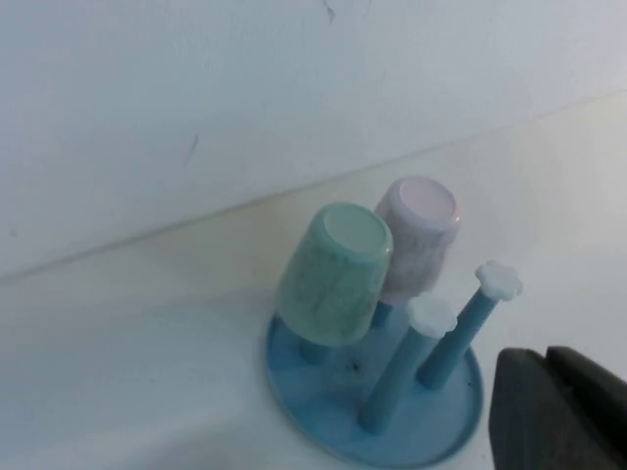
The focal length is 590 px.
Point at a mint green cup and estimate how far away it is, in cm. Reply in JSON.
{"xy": [331, 281], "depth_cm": 41.1}
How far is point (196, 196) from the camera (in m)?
0.571
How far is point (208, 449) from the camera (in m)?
0.445
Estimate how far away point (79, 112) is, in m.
0.427
